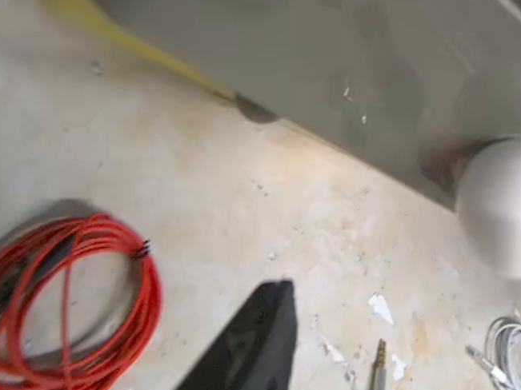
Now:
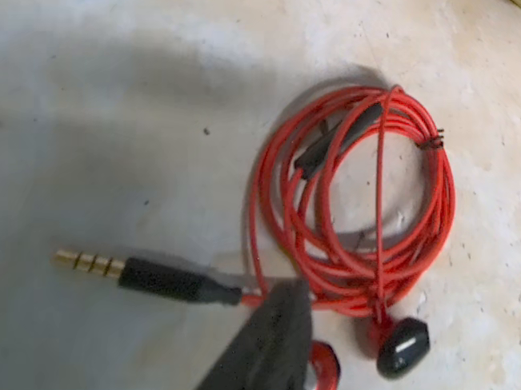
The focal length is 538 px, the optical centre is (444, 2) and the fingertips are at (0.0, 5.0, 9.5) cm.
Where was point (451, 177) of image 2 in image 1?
[159, 279]
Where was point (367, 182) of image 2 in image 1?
[67, 304]
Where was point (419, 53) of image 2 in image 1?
[135, 174]
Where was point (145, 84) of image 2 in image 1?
out of view
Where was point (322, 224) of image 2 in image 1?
[12, 352]
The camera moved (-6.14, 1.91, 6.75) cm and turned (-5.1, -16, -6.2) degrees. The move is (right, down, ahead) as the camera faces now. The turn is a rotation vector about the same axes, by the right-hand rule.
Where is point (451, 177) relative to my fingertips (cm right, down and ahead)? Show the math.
In image 1: (159, 279)
Lens distortion: small
Without the rotation = (159, 279) rotated by (5.1, 16, 6.2) degrees = (316, 177)
Parallax in x = 316 − 451 = -135 px
Pixels from centre = 316 − 444 = -128 px
Depth = (focal length × move right − pixels from centre × move ahead) ÷ parallax = (538 × (-6.14) − (-128) × 6.75) ÷ (-135) = (-3303.32 − (-864)) ÷ (-135) = -2439.32 ÷ (-135) = 18.1 cm
Right of the camera ≈ 0.3 cm
Down from the camera ≈ 5.5 cm
Offset = (right, down, depth) − fingertips = (0.3, 5.5, 18.1) − (0.0, 5.0, 9.5) = (0.3, 0.5, 8.6) cm
Is that point where the fingertips would close? no
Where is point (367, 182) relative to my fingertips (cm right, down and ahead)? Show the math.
In image 1: (67, 304)
Lens distortion: small
Without the rotation = (67, 304) rotated by (5.1, 16, 6.2) degrees = (246, 181)
Parallax in x = 246 − 367 = -121 px
Pixels from centre = 246 − 444 = -198 px
Depth = (focal length × move right − pixels from centre × move ahead) ÷ parallax = (538 × (-6.14) − (-198) × 6.75) ÷ (-121) = (-3303.32 − (-1336.5)) ÷ (-121) = -1966.82 ÷ (-121) = 16.3 cm
Right of the camera ≈ -2.3 cm
Down from the camera ≈ 5.1 cm
Offset = (right, down, depth) − fingertips = (-2.3, 5.1, 16.3) − (0.0, 5.0, 9.5) = (-2.3, 0.1, 6.8) cm
Is that point where the fingertips would close? no
